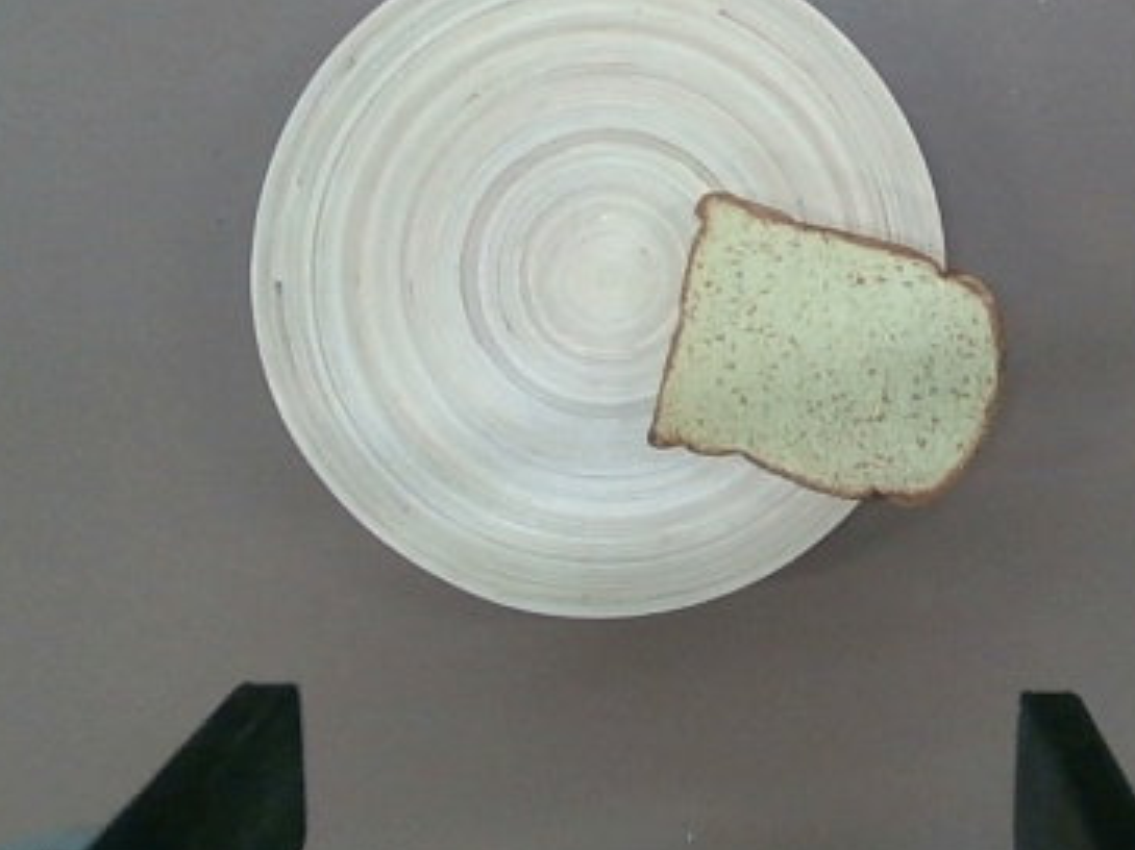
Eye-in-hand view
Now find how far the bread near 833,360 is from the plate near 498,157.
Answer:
17.3 centimeters.
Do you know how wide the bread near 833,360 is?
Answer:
13.8 centimeters.
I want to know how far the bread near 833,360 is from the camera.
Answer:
51.1 centimeters.
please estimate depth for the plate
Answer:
53.9 centimeters.
